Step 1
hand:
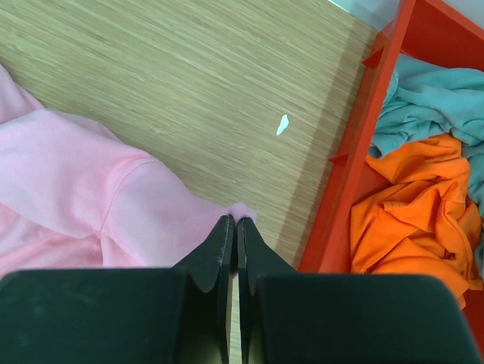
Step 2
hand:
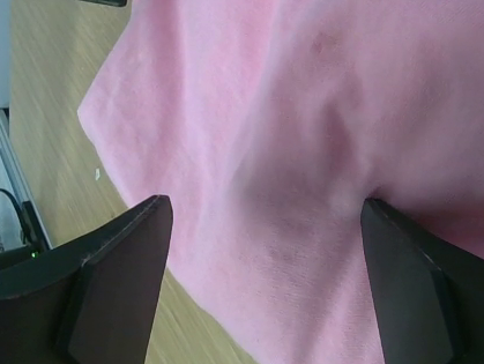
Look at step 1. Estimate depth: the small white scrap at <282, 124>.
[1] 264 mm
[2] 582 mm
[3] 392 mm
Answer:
3
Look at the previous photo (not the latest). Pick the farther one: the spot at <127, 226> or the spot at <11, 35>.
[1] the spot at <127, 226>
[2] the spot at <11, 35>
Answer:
2
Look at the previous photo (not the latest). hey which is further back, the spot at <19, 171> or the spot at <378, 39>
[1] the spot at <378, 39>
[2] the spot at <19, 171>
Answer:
1
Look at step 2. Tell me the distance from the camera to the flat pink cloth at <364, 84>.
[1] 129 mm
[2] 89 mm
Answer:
1
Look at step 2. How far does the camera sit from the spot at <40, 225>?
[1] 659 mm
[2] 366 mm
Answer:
1
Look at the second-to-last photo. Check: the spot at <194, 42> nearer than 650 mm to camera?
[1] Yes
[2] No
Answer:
1
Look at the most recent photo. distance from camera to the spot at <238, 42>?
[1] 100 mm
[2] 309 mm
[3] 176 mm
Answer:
3
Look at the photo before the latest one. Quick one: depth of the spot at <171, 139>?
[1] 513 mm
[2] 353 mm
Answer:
2
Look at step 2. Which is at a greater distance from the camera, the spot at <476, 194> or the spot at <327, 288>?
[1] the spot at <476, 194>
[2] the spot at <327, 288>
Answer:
2
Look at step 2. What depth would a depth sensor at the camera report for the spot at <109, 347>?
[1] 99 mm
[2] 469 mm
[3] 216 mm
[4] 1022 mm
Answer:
1
